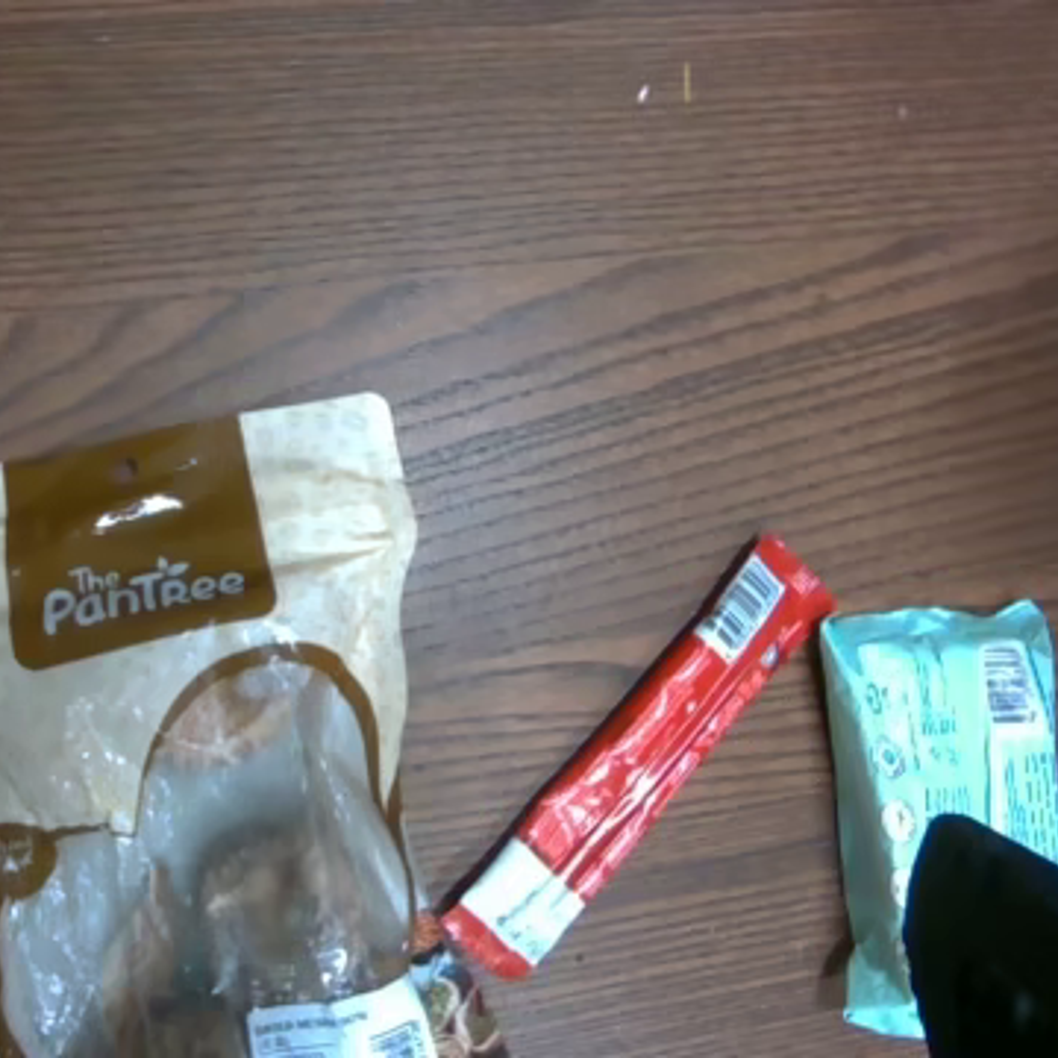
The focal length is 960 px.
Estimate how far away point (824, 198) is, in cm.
32.4
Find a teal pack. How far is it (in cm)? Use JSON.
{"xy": [944, 677], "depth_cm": 29.6}
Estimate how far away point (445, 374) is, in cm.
29.9
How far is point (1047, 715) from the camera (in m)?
0.301
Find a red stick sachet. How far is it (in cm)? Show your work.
Pixel: (603, 797)
Edges: (476, 956), (801, 561)
Span in the image = √((801 - 476)² + (956 - 561)²) = 512 px
Real span ≈ 15.7 cm
Distance = focal length × real span / span in the image = 960 × 15.7 / 512 = 29.4 cm
